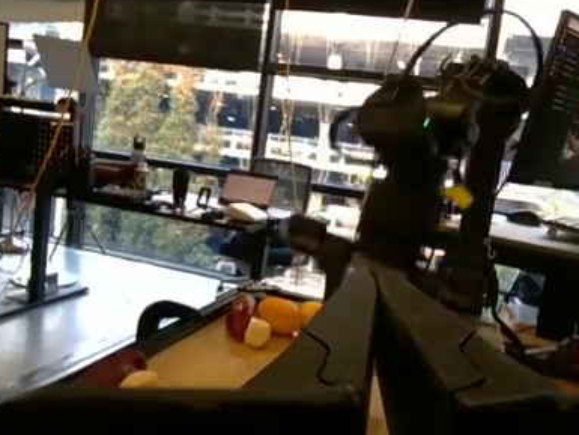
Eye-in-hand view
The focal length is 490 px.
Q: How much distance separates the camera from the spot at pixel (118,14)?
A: 3.64 m.
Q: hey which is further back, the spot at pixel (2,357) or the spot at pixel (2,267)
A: The spot at pixel (2,267).
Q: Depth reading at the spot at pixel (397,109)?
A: 0.41 m.
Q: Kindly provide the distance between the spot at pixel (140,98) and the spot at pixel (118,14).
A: 0.64 m.
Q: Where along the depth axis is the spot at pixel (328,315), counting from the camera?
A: 0.08 m.
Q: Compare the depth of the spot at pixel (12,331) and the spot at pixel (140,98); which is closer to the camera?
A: The spot at pixel (12,331).
